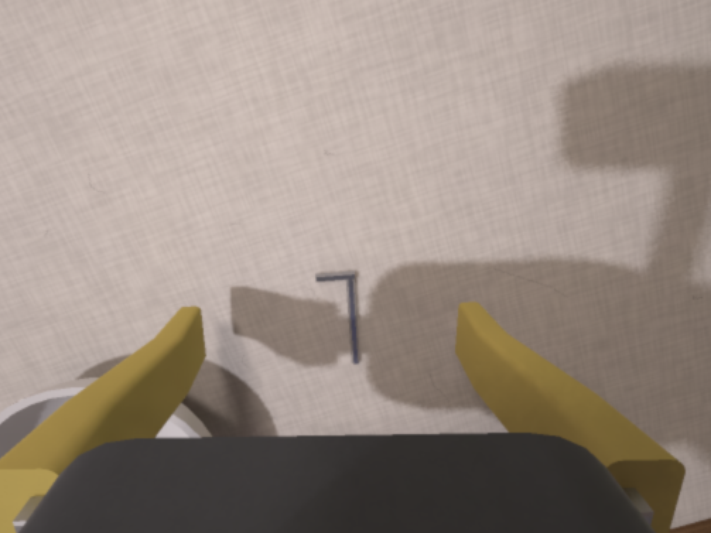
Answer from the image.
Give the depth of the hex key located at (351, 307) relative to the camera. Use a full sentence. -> In camera coordinates, the hex key located at (351, 307) has a depth of 17.5cm.
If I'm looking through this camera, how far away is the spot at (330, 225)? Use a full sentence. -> The camera sees the spot at (330, 225) at a depth of 16.6cm.
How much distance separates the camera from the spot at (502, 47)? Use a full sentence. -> Looking through the camera, the spot at (502, 47) is about 15.0cm away.
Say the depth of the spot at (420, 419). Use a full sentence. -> The spot at (420, 419) sits 20.0cm from the camera.
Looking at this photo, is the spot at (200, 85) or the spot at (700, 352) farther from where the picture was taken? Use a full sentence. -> Between the spot at (700, 352) and the spot at (200, 85), the one that lies farther from the camera is the spot at (700, 352).
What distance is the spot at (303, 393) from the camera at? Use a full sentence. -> The camera is separated from the spot at (303, 393) by 19.1cm.
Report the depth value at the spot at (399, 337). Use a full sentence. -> The spot at (399, 337) sits 18.5cm from the camera.
